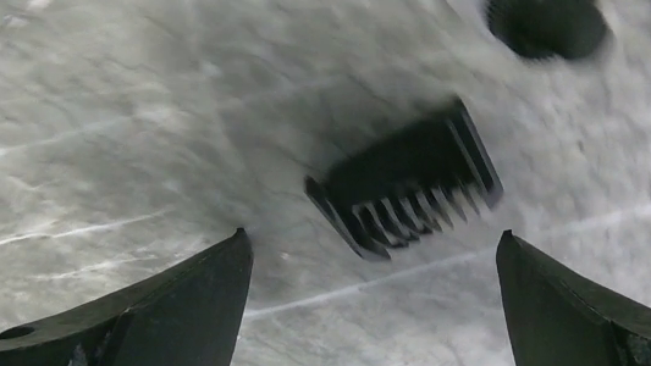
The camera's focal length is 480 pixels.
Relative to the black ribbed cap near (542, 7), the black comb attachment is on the left in the image.
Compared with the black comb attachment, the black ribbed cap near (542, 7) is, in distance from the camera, closer.
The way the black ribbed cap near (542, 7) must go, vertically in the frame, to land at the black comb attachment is down.
